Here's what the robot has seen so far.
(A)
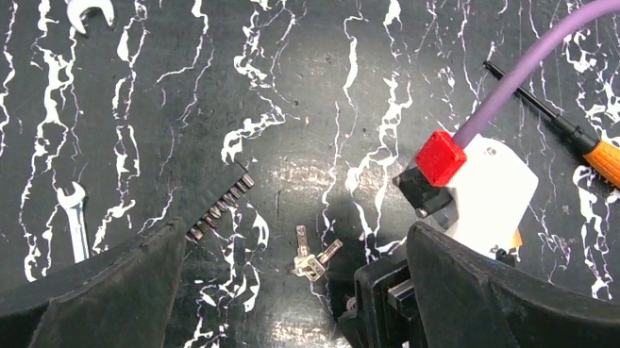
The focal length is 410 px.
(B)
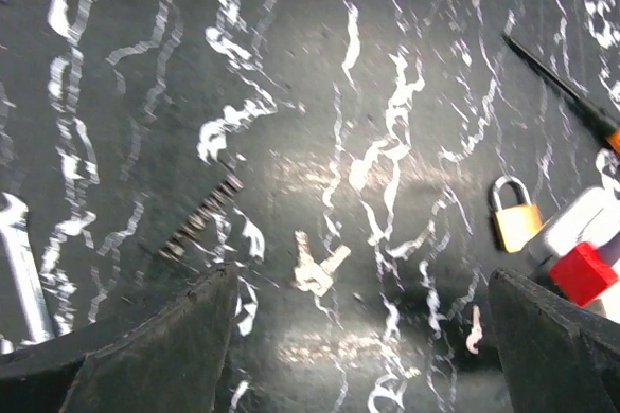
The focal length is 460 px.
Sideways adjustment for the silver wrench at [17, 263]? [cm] Left: 22.1 centimeters
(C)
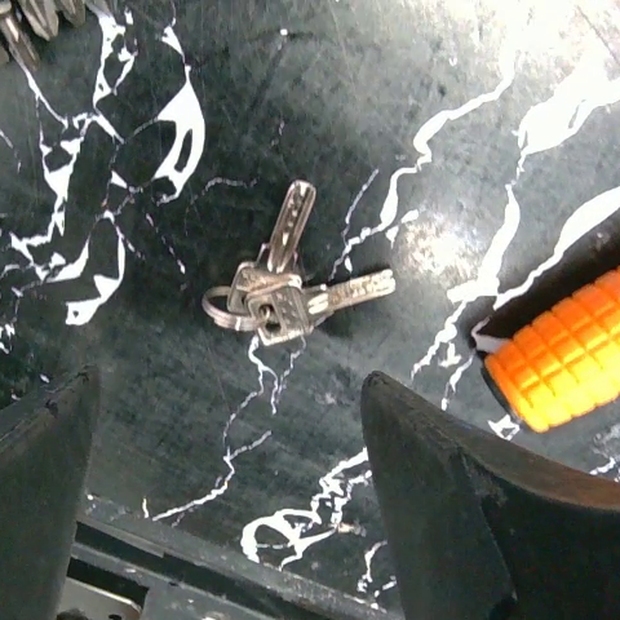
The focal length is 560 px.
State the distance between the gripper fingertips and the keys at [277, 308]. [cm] 2.5 centimeters
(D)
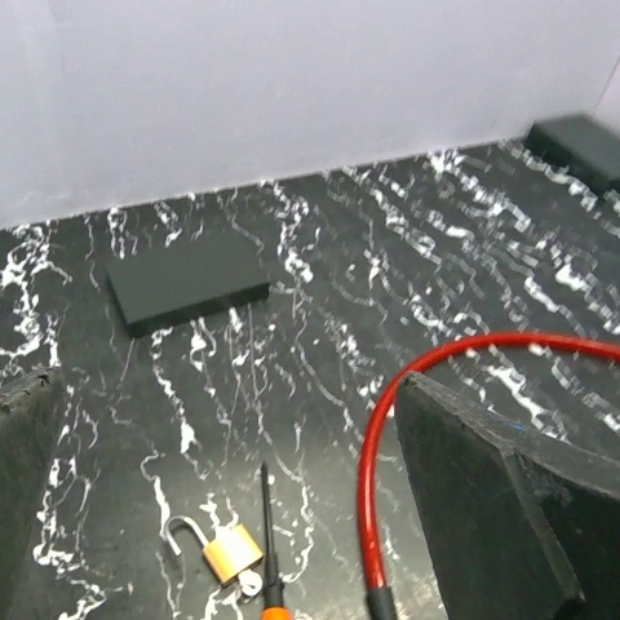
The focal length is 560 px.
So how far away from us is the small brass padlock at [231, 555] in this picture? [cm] 42.1 centimeters
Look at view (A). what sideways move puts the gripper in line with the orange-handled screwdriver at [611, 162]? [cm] Right: 27.6 centimeters
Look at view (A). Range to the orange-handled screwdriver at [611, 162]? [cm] 35.5 centimeters
